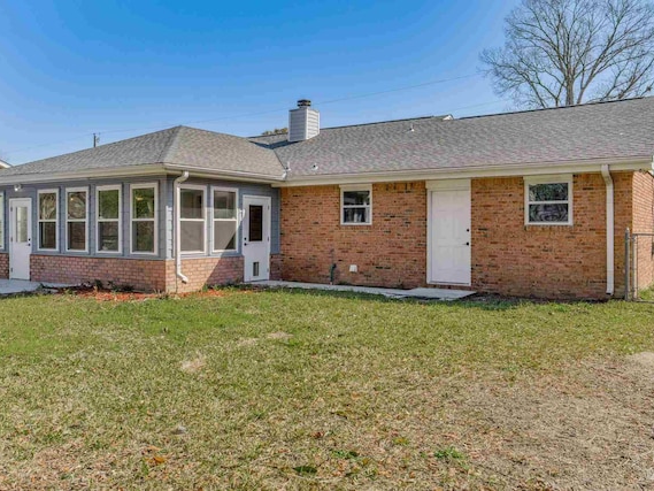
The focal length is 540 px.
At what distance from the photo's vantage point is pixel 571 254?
34.3 ft

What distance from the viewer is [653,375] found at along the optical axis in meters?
5.42

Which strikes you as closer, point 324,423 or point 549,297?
point 324,423

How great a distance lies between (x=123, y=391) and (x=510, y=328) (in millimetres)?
5245

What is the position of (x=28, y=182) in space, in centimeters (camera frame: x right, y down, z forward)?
(-739, -156, 1334)

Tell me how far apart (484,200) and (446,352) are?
5.95 m

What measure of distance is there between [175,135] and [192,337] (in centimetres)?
764

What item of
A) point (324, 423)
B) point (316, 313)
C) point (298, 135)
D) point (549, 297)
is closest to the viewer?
point (324, 423)

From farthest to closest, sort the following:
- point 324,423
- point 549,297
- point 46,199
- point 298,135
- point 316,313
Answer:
point 298,135 > point 46,199 > point 549,297 > point 316,313 > point 324,423

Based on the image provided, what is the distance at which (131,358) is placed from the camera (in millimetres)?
5956

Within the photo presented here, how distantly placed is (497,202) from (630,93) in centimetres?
2071

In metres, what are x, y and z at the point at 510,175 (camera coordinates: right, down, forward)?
(3.72, -1.42, 10.89)

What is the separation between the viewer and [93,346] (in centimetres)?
650

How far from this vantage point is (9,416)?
4.18 m

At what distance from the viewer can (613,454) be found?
11.7ft

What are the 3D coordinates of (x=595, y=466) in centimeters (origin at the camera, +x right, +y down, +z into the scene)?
(170, 139, 339)

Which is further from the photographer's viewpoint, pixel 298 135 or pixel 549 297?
pixel 298 135

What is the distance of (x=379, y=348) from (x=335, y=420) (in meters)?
2.31

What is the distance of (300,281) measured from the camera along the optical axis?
45.2ft

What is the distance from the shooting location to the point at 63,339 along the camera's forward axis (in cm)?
683

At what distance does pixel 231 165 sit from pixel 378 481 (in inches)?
400

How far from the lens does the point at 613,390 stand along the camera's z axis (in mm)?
4933

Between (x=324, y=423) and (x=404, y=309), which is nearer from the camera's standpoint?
(x=324, y=423)
